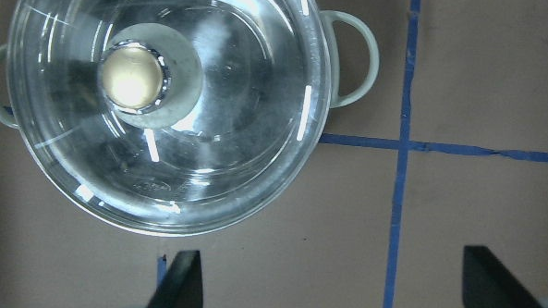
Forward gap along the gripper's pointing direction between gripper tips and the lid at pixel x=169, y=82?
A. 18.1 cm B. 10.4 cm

B.

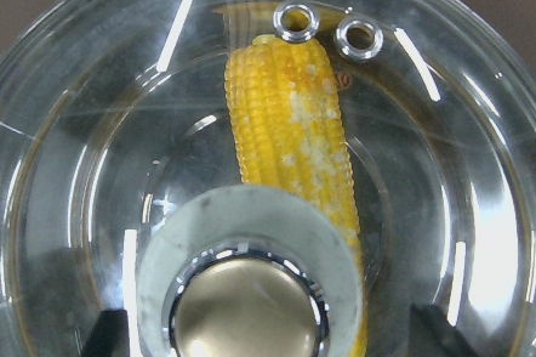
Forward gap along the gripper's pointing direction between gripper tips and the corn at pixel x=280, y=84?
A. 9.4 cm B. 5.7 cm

A.

